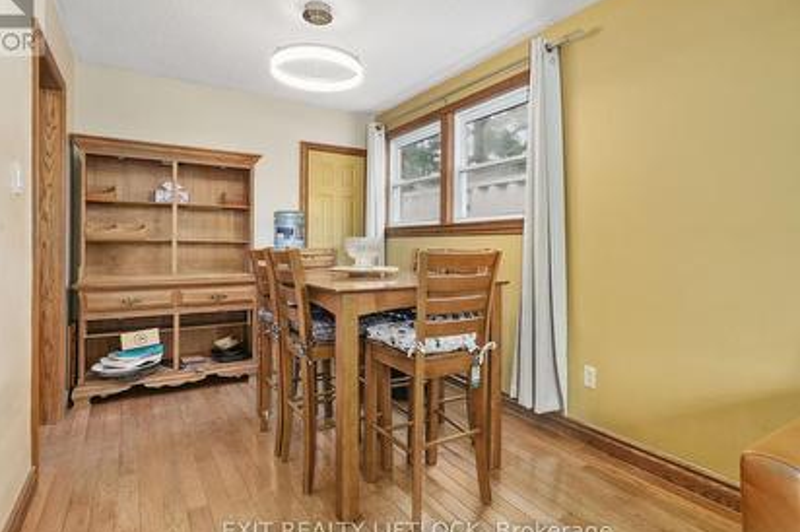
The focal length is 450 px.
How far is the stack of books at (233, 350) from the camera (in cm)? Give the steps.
Edges: (210, 350), (249, 350)
True size ~ 31.5 cm
Size in the image = 249 - 210 = 39 px
Distance from the camera = focal length * true size / size in the image = 450 * 31.5 / 39 = 363.5 cm
